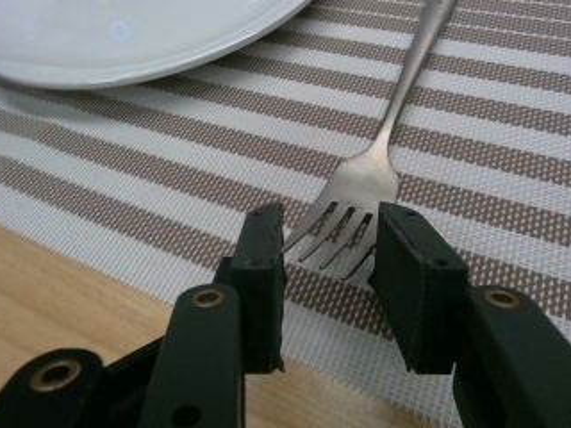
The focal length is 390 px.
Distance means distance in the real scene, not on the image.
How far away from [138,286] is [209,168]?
49mm

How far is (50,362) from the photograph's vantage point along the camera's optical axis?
0.06 metres

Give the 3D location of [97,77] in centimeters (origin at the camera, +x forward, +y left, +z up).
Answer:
(15.8, 7.6, 5.5)

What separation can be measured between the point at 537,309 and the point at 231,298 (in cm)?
5.2

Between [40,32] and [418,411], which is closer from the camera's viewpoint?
[418,411]

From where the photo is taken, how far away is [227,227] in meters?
0.13

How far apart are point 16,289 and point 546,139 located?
188 mm

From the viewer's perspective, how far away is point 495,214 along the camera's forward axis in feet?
0.39

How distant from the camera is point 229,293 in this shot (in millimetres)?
69

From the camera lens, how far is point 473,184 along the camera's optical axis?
12.7 centimetres

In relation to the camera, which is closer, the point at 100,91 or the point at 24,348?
the point at 24,348

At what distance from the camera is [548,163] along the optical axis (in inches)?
4.99

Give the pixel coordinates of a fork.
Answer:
(370, 175)

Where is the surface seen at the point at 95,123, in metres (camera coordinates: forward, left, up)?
(0.171, 0.082, 0.039)

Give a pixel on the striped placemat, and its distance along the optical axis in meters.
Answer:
(545, 134), 0.133 meters

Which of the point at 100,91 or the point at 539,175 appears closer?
the point at 539,175

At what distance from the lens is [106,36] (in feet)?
0.65

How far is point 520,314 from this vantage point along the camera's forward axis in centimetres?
6.2

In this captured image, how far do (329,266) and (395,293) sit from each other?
0.03 m
